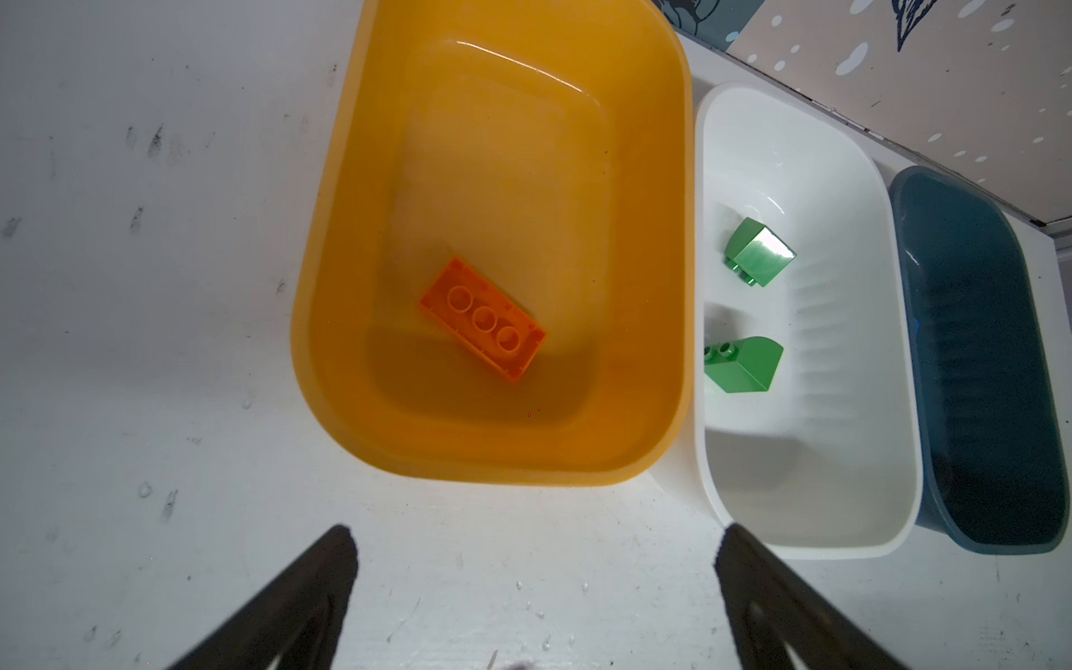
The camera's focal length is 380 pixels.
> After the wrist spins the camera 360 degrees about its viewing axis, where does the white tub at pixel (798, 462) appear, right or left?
Right.
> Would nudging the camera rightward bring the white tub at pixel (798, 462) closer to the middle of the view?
Yes.
